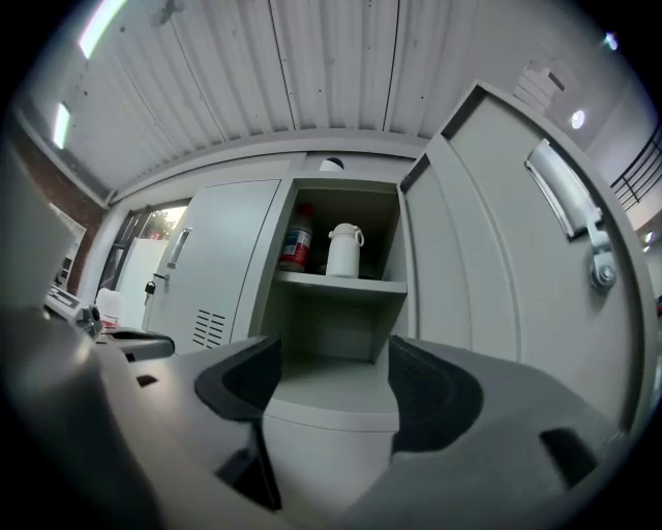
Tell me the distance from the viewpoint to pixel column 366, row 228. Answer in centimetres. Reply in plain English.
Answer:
It's about 47 cm away.
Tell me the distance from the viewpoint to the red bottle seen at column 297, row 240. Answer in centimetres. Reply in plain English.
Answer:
It's about 38 cm away.
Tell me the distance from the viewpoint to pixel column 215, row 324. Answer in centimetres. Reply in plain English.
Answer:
It's about 22 cm away.
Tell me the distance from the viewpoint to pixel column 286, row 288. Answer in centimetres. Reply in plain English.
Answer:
It's about 36 cm away.
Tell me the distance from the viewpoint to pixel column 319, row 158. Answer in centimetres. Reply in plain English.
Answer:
It's about 108 cm away.
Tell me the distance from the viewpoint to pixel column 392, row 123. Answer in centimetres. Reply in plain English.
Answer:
It's about 95 cm away.
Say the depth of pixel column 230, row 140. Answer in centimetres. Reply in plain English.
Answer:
It's 113 cm away.
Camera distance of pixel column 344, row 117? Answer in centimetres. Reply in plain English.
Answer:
It's about 97 cm away.
